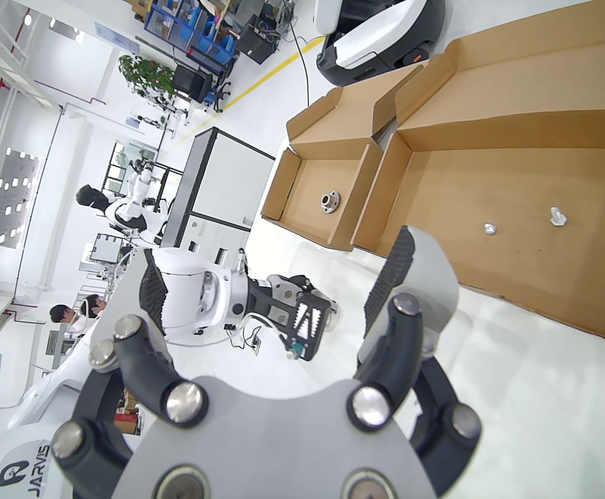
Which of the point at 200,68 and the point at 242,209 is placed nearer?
the point at 242,209

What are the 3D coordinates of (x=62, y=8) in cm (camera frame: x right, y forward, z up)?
(-353.8, 280.5, 359.5)

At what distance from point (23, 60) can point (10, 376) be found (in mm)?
5941

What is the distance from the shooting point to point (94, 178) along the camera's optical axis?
4.80m

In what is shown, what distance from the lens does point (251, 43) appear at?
113.94 inches

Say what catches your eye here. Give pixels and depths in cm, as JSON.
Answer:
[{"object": "silver flange", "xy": [329, 201], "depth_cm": 57.7}]

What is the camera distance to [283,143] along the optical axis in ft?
2.73

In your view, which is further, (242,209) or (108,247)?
(108,247)

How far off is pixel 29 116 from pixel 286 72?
5.53 m

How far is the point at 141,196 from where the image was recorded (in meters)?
1.71

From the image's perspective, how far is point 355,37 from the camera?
1281 mm

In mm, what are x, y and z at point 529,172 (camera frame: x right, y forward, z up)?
(299, 323, 100)

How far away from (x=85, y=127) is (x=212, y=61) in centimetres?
314.8

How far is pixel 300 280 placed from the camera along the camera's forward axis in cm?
37.6

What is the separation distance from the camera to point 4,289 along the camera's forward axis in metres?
4.22

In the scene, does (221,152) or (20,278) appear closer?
(221,152)

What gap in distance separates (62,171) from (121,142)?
1.31 meters

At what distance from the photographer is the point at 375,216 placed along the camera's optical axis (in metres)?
0.45
